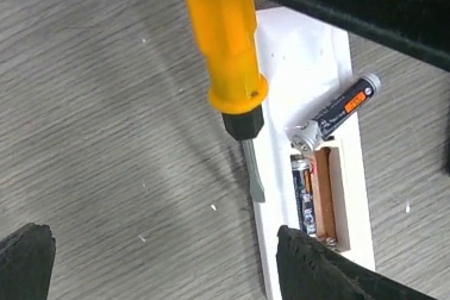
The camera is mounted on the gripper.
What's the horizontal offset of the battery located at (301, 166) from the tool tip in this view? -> 6.0 centimetres to the right
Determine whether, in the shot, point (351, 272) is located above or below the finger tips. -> Below
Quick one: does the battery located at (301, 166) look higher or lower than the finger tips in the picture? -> Higher
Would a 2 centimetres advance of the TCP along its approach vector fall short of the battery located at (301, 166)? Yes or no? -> Yes
